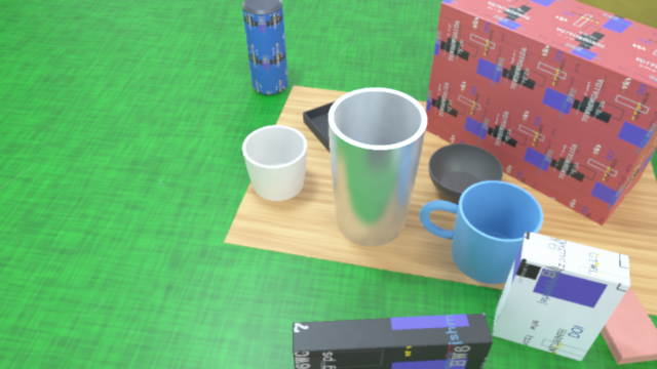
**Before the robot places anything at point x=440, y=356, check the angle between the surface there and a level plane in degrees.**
Around 90 degrees.

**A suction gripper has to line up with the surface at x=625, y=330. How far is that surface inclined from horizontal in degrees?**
Around 0 degrees.

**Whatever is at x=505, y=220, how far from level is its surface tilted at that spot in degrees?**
Around 87 degrees.

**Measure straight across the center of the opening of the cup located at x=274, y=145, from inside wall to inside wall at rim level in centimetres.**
Around 6.8 cm.

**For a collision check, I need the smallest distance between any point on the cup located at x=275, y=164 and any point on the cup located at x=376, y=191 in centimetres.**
Around 4.5 cm.

